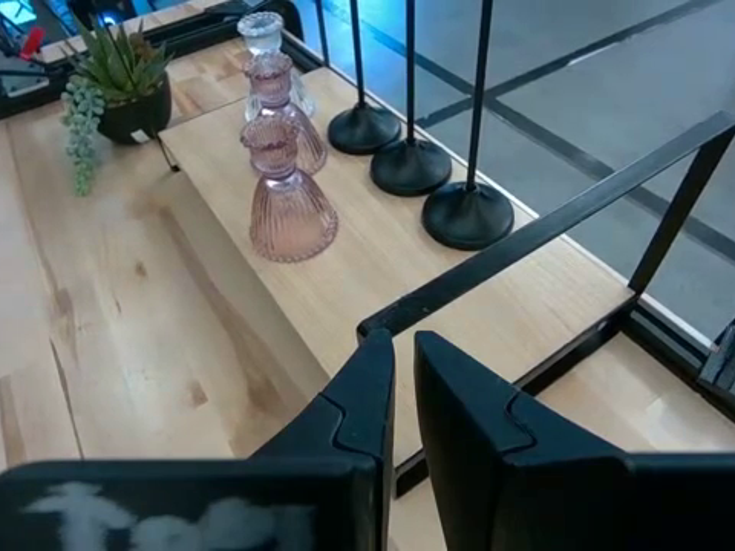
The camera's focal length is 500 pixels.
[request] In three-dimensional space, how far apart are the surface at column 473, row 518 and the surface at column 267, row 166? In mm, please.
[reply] 292 mm
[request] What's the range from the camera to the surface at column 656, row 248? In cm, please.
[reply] 29.7 cm
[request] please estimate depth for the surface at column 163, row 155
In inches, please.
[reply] 21.5 in
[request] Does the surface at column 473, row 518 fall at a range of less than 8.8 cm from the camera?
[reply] yes
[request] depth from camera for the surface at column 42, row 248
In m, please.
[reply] 0.465 m
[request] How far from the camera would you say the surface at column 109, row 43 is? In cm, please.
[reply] 48.1 cm
